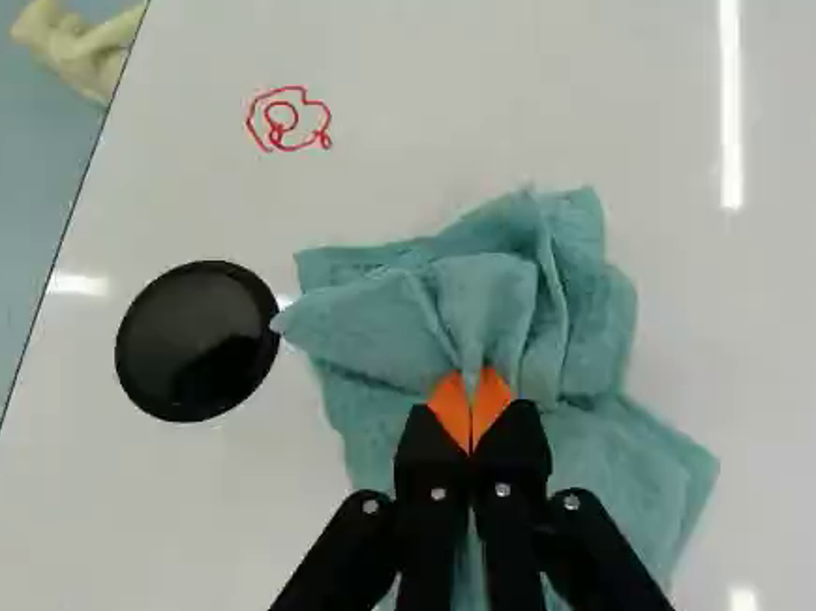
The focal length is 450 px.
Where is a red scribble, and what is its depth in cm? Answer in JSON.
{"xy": [286, 107], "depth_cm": 28.2}
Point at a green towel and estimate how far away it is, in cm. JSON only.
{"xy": [514, 289], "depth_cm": 17.3}
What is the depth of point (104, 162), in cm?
27.4
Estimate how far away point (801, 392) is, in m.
0.23
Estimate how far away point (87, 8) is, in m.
1.27
